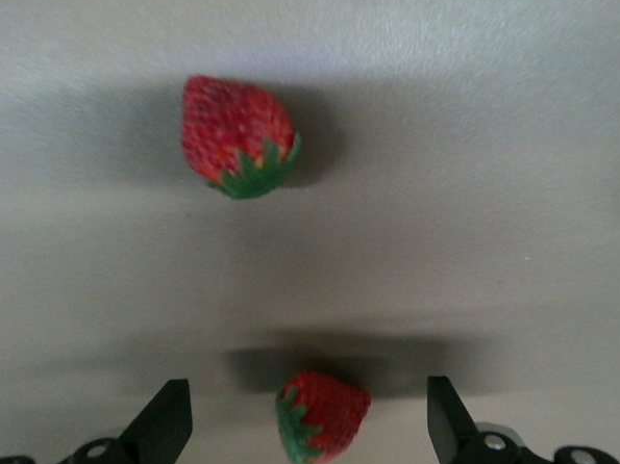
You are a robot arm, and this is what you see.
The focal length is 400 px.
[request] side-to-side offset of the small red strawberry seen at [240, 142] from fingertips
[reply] left by 0.013m
